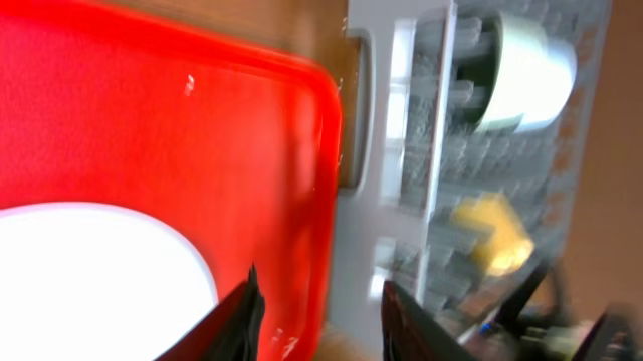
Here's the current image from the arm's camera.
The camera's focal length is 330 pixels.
Let me check the distance from the surface at (346, 182) to the surface at (376, 138).
1) 11.2 centimetres
2) 46.0 centimetres
3) 22.7 centimetres
4) 5.5 centimetres
Answer: 4
In this picture, how far from the camera is the surface at (357, 98)?
1) 54.4 centimetres
2) 31.2 centimetres
3) 94.8 centimetres
4) 17.9 centimetres
Answer: 2
The surface at (182, 157) or the surface at (376, 138): which one is nearer the camera?
1) the surface at (376, 138)
2) the surface at (182, 157)
Answer: 2
